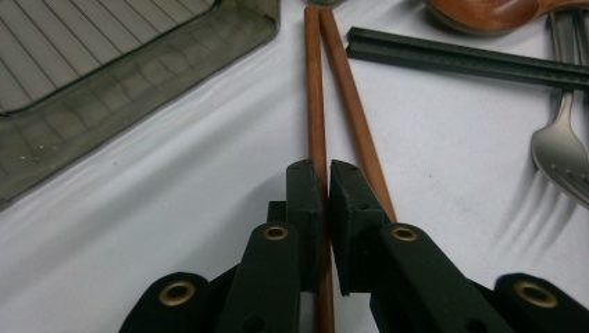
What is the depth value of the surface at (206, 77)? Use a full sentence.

The depth of the surface at (206, 77) is 0.137 m.

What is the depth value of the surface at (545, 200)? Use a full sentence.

The depth of the surface at (545, 200) is 0.122 m.

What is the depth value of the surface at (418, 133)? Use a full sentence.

The depth of the surface at (418, 133) is 0.133 m.

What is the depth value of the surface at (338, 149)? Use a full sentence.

The depth of the surface at (338, 149) is 0.116 m.

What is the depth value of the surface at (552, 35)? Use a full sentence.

The depth of the surface at (552, 35) is 0.163 m.

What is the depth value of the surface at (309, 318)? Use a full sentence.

The depth of the surface at (309, 318) is 0.086 m.

